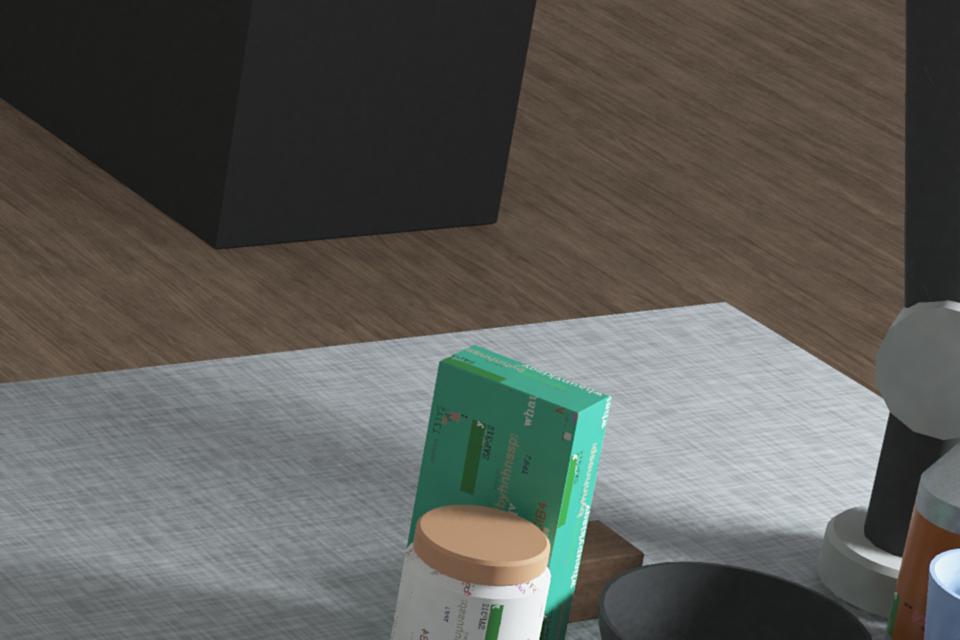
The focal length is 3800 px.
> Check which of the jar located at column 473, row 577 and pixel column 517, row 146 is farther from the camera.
Pixel column 517, row 146
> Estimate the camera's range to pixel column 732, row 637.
Around 221 centimeters
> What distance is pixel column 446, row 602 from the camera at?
Around 206 centimeters
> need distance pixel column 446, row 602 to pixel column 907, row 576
Around 33 centimeters
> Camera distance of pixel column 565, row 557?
Around 214 centimeters
